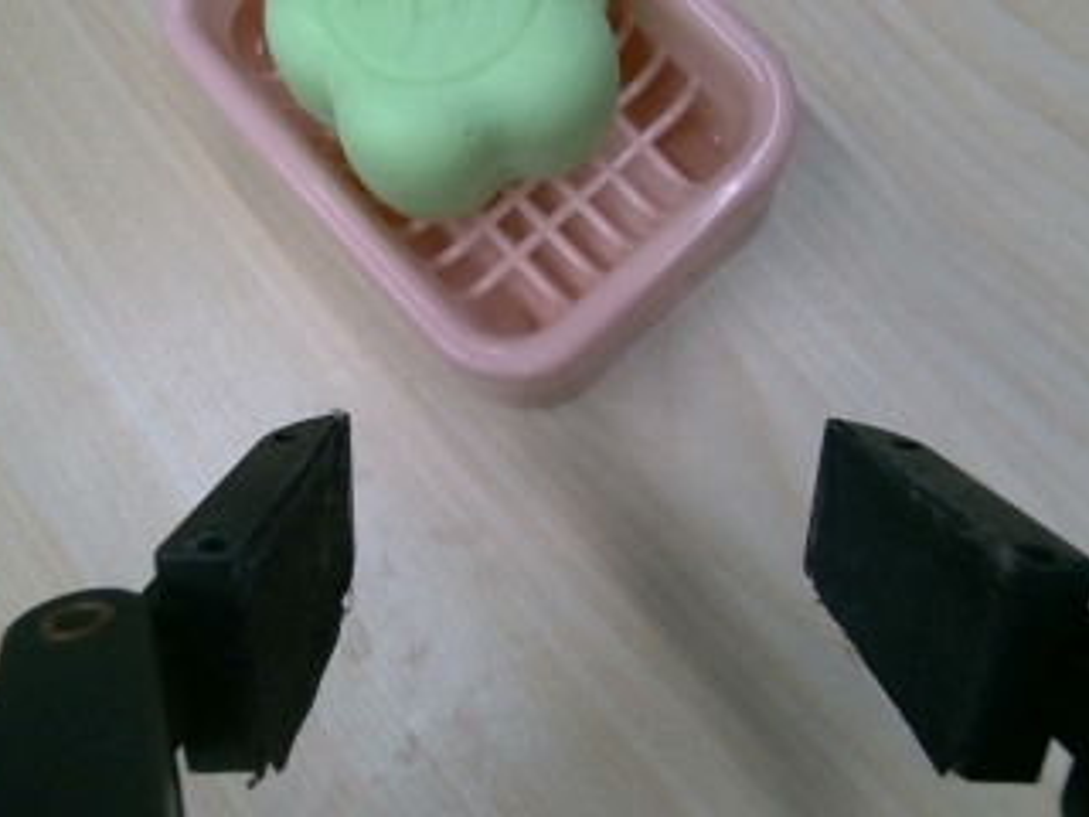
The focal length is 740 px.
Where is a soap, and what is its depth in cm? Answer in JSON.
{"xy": [444, 86], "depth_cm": 12.4}
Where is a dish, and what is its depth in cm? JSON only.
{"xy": [675, 205], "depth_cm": 15.1}
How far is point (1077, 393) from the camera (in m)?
0.154
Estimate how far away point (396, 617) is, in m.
0.168
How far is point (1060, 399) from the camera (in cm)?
15.4
